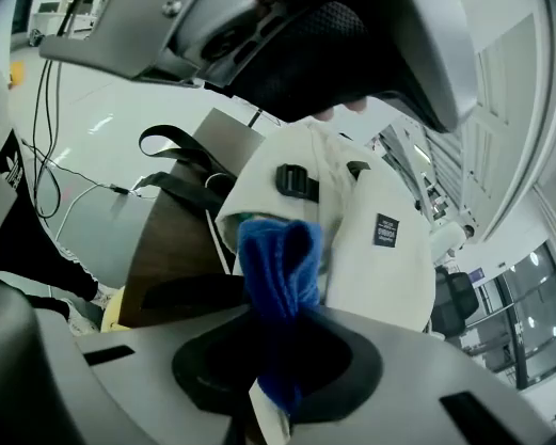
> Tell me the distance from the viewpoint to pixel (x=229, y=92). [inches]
2.7 in.
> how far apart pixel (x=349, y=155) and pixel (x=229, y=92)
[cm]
16.9 cm.
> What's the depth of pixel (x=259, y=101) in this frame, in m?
0.074 m.
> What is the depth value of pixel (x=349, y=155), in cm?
18.9 cm.
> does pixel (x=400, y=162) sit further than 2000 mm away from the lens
No.
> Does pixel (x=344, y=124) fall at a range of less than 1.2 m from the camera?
Yes.
